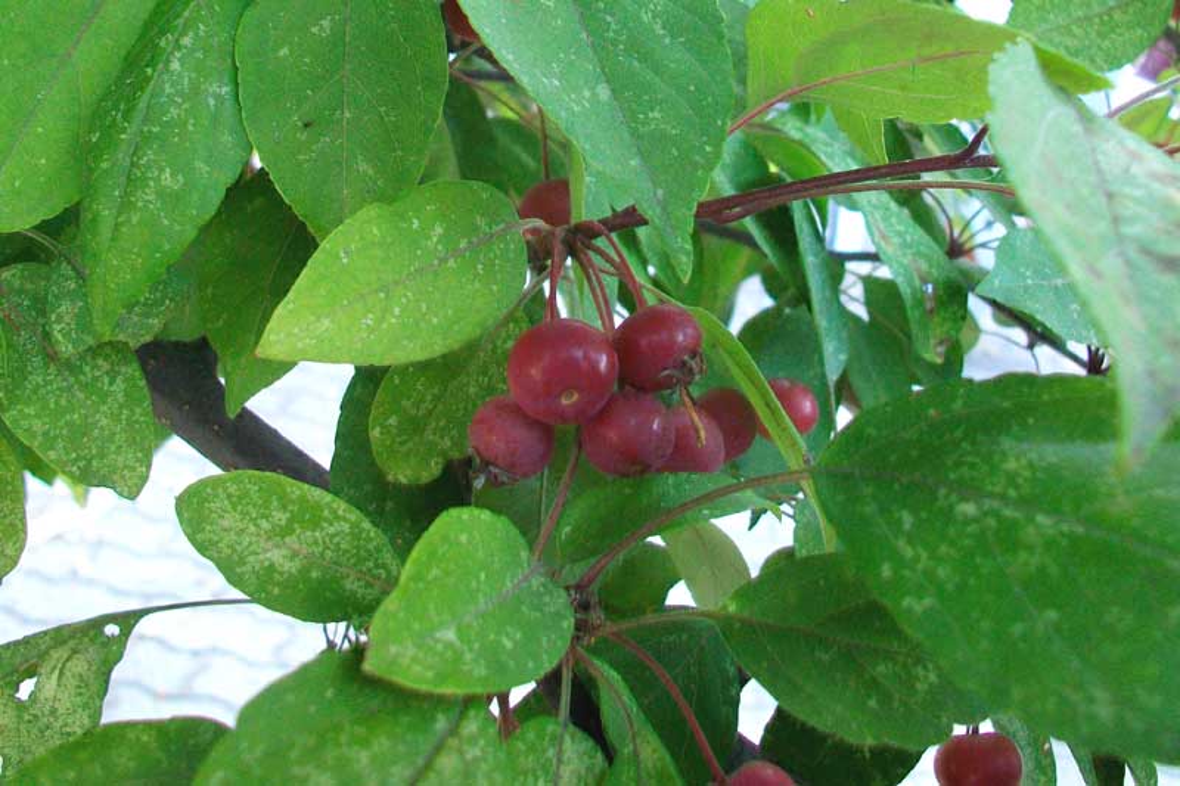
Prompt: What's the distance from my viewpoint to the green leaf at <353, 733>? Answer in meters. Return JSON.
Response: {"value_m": 0.21}

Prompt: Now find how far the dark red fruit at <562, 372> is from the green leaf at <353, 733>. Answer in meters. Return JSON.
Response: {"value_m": 0.06}

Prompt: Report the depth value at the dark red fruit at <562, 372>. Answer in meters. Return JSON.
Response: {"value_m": 0.23}

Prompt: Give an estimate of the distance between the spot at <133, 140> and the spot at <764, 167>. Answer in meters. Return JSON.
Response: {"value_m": 0.13}

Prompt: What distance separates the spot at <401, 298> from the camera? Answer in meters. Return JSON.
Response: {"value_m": 0.23}

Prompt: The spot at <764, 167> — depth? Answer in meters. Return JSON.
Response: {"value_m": 0.33}

